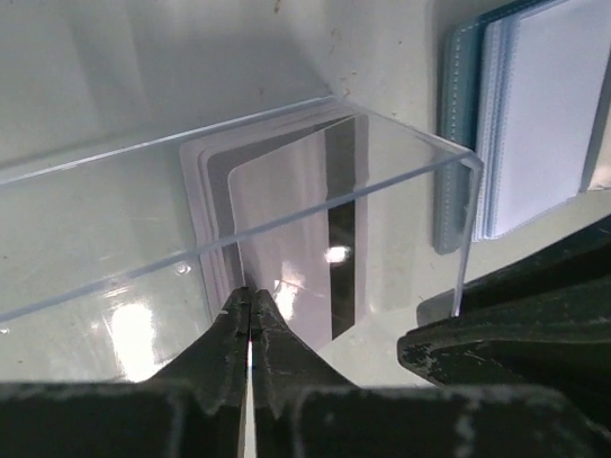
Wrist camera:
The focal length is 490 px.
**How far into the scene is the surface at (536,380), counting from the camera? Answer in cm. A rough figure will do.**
13 centimeters.

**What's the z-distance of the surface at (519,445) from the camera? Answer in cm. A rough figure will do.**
3 centimeters.

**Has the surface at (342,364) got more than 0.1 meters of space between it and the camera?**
Yes.

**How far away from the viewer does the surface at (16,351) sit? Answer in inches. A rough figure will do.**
6 inches.

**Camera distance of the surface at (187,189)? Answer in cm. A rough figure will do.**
15 centimeters.

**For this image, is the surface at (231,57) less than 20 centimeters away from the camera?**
Yes.

